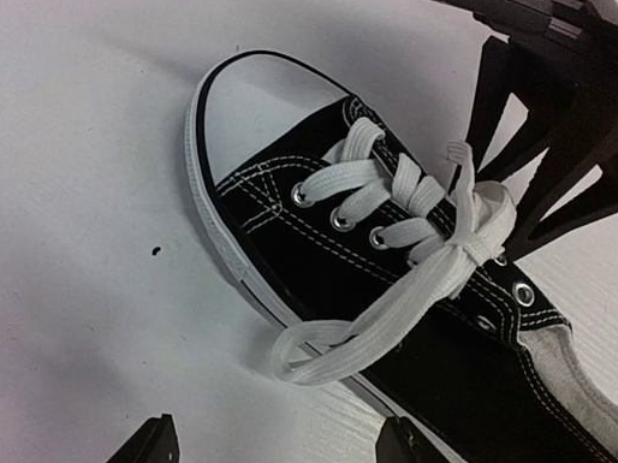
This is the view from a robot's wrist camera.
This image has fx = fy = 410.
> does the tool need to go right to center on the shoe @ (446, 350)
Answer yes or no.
yes
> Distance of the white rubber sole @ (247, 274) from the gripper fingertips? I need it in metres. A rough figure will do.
0.07 metres
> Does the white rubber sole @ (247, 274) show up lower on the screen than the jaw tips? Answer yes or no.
no
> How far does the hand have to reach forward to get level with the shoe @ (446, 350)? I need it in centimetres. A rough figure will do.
4 centimetres
